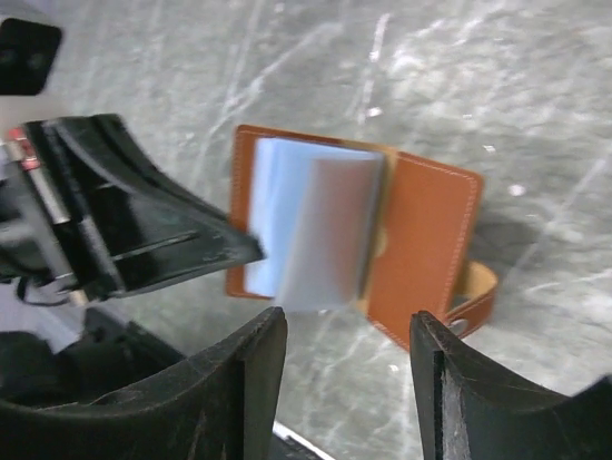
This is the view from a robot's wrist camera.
Guess how far the card holder located at (418, 270) is from the lens. Use a full sentence.
Answer: The photo places the card holder located at (418, 270) at a depth of 23.1 centimeters.
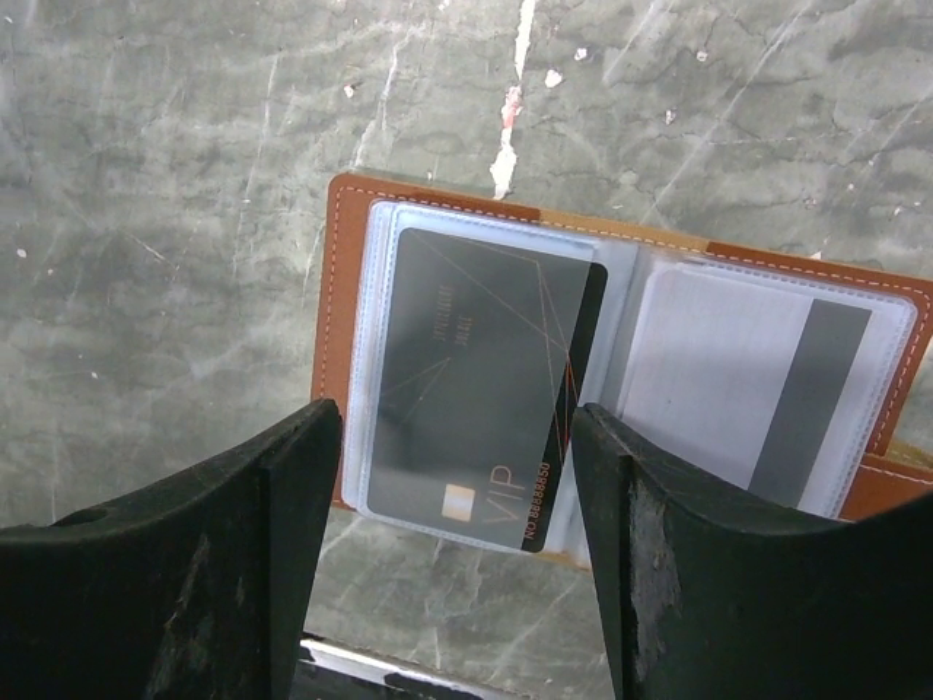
Guess how far the wallet is from the lens. Use a full sentence.
Answer: The photo places the wallet at a depth of 15.1 centimeters.
